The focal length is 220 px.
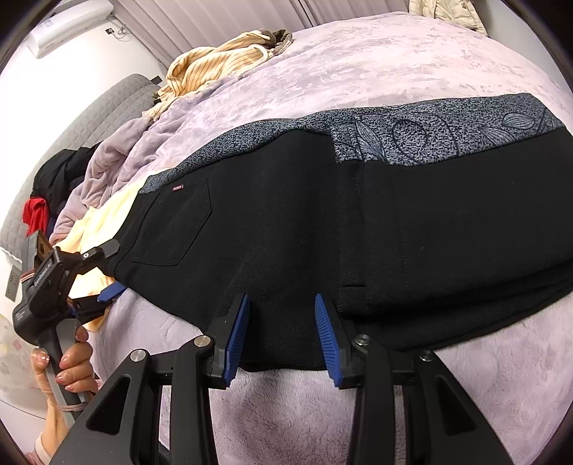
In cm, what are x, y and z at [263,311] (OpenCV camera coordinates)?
(-1.1, 3.6, 11.6)

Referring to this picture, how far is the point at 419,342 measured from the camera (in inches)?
3.05

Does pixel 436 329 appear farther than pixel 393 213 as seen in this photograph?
No

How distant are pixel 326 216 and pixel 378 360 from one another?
87 mm

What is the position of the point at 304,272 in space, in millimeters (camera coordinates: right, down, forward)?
(11, 15, 117)

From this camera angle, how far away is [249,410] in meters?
0.096

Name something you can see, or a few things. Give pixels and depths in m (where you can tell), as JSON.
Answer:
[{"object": "grey speckled garment", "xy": [430, 143], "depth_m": 0.104}, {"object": "grey quilted headboard", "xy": [90, 121]}, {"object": "black pants", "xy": [394, 228], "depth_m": 0.093}]

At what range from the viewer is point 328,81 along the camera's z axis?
0.804 ft

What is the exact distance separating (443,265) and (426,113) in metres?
0.111

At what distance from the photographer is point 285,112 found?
0.801 ft

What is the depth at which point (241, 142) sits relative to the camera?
200 mm

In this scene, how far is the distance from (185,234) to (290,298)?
0.404 feet

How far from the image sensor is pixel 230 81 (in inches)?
20.91

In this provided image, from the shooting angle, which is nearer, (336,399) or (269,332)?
(336,399)

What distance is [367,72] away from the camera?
220mm

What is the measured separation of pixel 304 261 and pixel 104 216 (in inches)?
21.56

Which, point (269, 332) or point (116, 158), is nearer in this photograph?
point (269, 332)

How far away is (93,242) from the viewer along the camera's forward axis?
1.302 ft
